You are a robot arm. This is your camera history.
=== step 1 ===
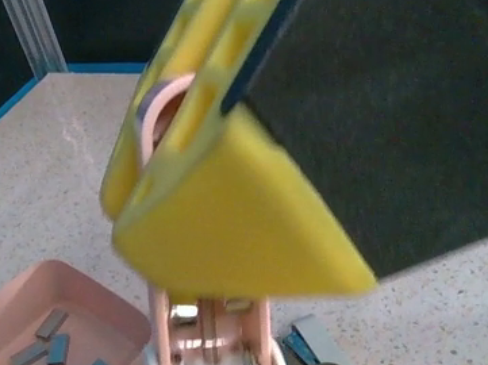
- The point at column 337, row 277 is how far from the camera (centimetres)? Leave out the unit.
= 7.6
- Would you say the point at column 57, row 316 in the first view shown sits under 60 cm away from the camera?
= yes
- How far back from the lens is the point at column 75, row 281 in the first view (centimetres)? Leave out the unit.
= 38.5
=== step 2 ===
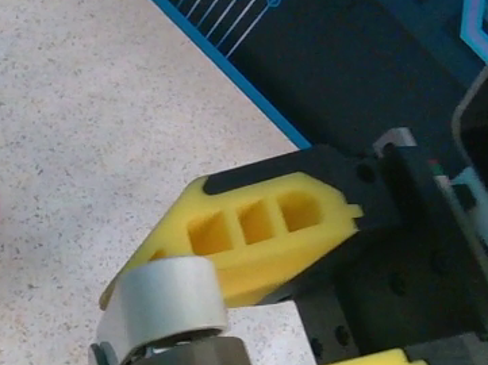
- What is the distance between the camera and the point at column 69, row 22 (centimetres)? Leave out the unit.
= 53.3
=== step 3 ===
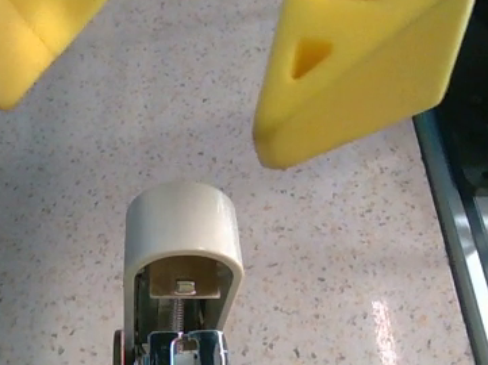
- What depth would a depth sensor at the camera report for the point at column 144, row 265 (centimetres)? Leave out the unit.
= 8.9
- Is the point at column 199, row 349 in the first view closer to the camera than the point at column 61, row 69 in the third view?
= yes
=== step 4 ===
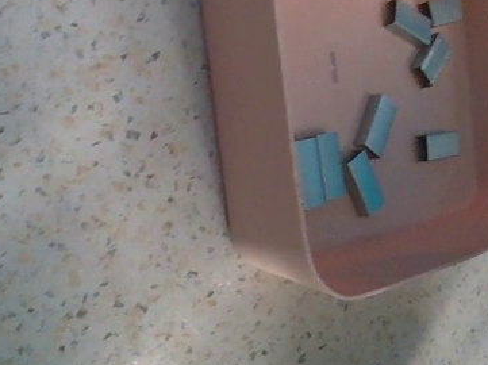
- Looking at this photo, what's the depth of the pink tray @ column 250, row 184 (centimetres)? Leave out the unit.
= 17.3
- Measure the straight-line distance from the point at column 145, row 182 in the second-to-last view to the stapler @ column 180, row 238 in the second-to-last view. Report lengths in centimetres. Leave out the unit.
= 26.5
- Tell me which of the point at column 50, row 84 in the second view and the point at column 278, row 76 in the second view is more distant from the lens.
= point at column 278, row 76 in the second view
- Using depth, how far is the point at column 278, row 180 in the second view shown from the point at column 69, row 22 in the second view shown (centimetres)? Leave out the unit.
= 46.7
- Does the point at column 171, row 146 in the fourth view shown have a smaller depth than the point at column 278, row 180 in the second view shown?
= no
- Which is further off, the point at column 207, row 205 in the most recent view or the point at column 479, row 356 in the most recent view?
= point at column 479, row 356 in the most recent view
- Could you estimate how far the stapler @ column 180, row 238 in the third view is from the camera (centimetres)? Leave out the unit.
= 8.8
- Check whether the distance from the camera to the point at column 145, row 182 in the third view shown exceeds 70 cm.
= no
